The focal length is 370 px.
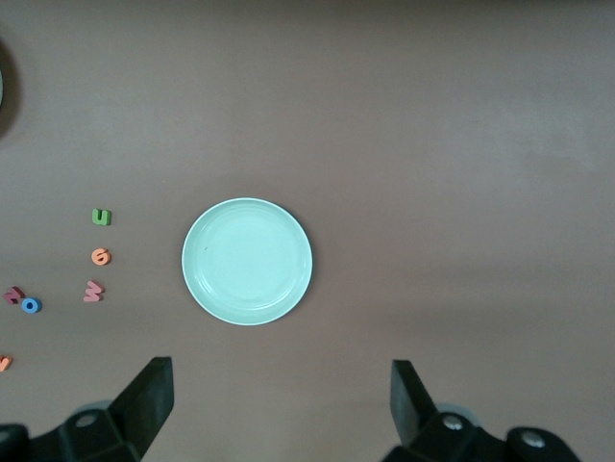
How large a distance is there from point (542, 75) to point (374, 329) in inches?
18.40

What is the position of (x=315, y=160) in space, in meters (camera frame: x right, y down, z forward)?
(0.009, -0.111, 0.571)

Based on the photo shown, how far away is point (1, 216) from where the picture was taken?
1.915ft

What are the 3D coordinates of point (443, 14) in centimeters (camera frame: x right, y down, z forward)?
(19.7, -32.0, 54.3)

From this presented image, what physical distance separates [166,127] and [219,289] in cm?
26.3

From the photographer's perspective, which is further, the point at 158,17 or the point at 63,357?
the point at 63,357

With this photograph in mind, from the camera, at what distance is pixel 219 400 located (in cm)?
62.6

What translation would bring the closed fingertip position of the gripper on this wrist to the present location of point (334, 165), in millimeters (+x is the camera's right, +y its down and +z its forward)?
(49, -163, 409)

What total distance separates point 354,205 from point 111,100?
0.402m

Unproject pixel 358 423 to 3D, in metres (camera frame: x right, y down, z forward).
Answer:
(0.083, 0.324, 0.630)

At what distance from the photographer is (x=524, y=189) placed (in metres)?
0.576

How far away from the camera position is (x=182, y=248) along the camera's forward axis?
0.591m

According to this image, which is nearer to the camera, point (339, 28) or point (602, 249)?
point (339, 28)

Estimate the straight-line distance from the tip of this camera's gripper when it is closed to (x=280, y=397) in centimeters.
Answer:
51.1

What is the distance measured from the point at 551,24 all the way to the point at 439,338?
1.660ft

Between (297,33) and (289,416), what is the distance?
0.612 metres

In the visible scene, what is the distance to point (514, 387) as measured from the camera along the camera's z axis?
0.620 metres

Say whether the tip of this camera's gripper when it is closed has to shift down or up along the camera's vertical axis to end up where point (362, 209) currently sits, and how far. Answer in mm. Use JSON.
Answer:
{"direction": "up", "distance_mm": 96}

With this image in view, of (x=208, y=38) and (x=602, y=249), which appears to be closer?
(x=208, y=38)

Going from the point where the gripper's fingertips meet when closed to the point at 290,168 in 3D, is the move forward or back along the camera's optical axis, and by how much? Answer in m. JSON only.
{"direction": "forward", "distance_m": 0.410}

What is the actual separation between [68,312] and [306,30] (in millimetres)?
583

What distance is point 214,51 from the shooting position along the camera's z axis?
0.550 m

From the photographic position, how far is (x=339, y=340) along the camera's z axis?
0.610m

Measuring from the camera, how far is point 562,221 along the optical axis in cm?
58.3

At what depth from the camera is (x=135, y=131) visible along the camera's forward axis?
22.28 inches
